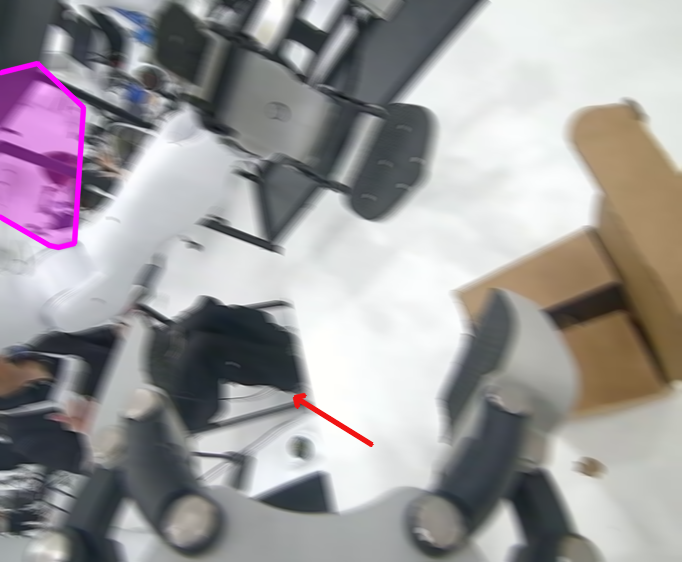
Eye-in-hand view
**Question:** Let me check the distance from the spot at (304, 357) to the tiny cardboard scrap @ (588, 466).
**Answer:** 30.4 centimeters

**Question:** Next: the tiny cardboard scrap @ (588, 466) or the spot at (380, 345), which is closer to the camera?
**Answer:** The tiny cardboard scrap @ (588, 466)

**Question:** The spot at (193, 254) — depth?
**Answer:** 232.2 centimeters

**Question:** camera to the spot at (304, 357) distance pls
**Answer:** 43.1 centimeters

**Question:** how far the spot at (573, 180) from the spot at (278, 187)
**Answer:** 89.2 centimeters

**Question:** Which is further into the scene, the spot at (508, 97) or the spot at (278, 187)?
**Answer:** The spot at (278, 187)

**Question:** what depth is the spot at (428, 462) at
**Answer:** 28.3 centimeters

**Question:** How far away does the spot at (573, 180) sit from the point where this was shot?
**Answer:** 25.6 centimeters

